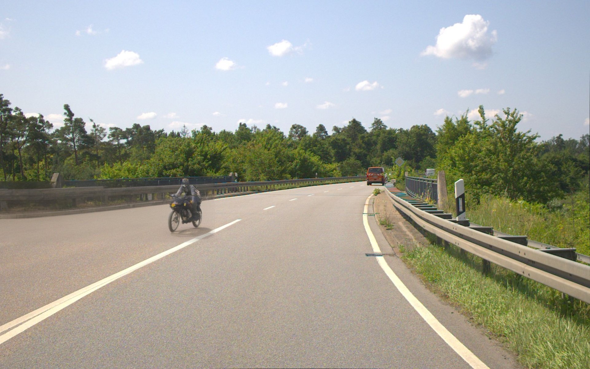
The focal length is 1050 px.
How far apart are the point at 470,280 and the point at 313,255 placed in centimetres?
584

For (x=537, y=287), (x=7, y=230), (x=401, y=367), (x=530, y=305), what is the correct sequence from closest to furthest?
(x=401, y=367)
(x=530, y=305)
(x=537, y=287)
(x=7, y=230)

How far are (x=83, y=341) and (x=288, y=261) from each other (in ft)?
27.2

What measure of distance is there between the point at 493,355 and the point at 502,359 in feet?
0.51

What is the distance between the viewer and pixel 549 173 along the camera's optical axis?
70354 mm

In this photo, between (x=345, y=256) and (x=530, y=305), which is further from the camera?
(x=345, y=256)

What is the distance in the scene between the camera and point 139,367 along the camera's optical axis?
8.12 metres

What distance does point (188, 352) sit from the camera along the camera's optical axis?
874 cm

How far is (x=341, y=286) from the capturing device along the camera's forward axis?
13.8 meters

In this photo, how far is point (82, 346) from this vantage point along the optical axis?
9.04 meters

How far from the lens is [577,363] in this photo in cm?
735

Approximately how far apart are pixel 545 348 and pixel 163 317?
164 inches

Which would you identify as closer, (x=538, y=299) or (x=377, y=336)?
(x=377, y=336)

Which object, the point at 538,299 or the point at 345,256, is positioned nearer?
the point at 538,299

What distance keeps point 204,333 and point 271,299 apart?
2649 millimetres

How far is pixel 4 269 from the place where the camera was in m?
15.7

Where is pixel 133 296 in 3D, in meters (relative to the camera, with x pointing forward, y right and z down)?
(12.34, -1.87, 1.35)

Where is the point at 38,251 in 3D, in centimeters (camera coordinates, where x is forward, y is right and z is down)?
(1907, -461, 127)

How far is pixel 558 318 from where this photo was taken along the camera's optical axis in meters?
9.73

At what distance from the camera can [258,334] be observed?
968cm

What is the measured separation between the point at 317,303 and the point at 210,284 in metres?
2.29

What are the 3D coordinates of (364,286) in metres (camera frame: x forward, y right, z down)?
(13.77, 0.93, 1.37)

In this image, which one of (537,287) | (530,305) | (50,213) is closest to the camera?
(530,305)
